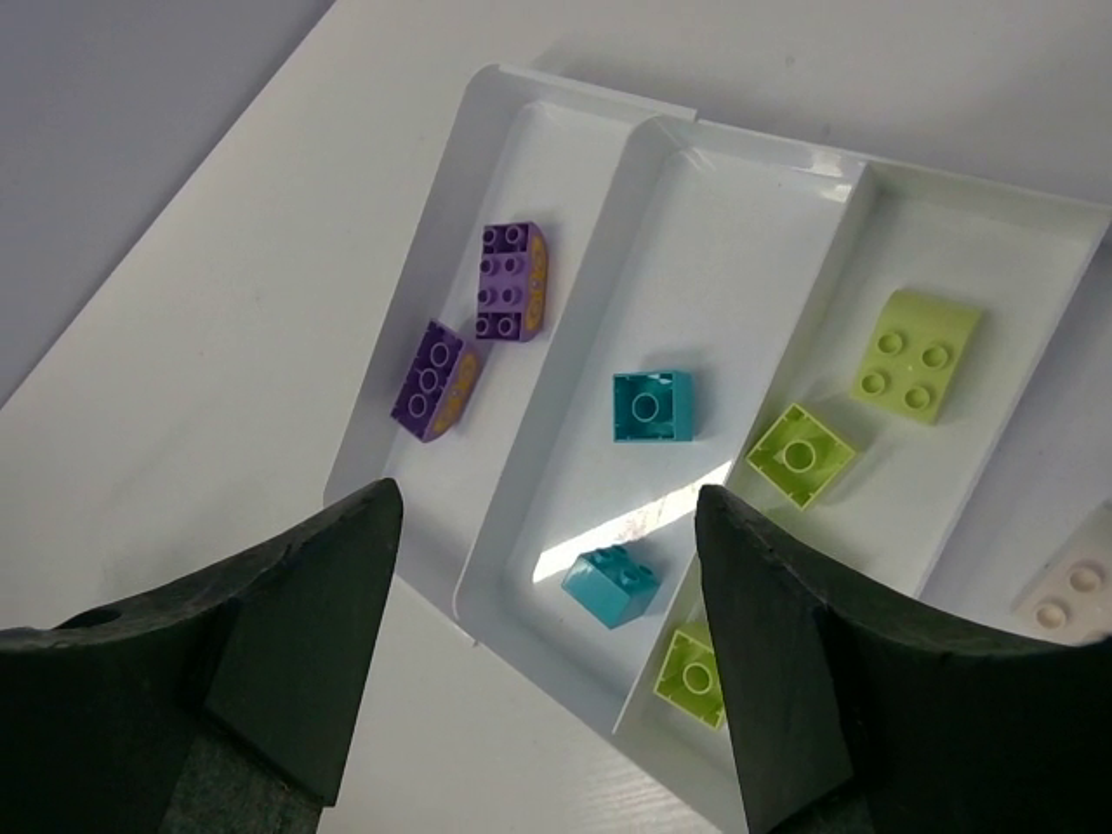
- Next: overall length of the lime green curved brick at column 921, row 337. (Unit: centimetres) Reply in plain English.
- close to 4.6 cm
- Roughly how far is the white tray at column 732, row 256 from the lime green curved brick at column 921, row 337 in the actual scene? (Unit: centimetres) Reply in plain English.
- Around 9.3 cm.
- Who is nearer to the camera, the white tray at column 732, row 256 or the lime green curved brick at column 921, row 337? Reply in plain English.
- I'd say the lime green curved brick.
